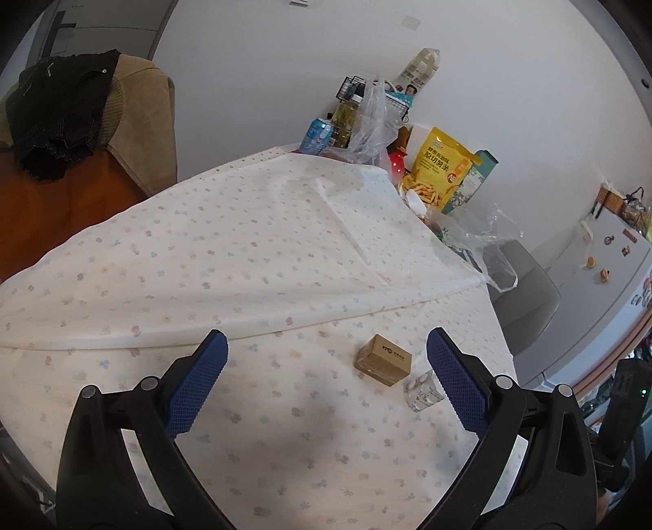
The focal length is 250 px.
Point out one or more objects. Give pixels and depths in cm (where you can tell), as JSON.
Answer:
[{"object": "blue drink can", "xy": [317, 135], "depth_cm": 61.3}, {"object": "clear plastic blister pack", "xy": [422, 392]}, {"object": "yellow snack bag", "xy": [438, 171], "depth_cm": 75.0}, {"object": "small brown cardboard box", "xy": [383, 360], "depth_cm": 21.0}, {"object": "floral white tablecloth", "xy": [253, 245], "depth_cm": 28.4}]

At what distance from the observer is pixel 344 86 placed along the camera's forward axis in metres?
0.736

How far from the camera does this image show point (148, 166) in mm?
347

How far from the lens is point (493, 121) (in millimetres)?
771

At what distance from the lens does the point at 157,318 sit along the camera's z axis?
14.5 cm

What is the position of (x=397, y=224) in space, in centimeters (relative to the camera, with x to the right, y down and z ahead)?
(16.1, -8.2, 54.2)

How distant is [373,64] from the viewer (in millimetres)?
780

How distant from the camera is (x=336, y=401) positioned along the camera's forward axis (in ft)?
0.622

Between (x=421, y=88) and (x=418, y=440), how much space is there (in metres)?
1.041

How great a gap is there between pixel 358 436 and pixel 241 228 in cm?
25.9

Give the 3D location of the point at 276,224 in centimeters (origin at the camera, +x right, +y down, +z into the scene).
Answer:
(-6.8, -5.1, 33.8)

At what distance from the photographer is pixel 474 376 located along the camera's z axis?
6.9 cm

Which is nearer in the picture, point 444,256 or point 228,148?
point 444,256

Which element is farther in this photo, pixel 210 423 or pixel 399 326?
pixel 399 326

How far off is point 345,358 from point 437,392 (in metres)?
0.096

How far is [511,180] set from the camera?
87.4 cm

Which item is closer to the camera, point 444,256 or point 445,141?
point 444,256

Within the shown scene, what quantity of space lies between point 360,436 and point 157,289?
21.2 cm
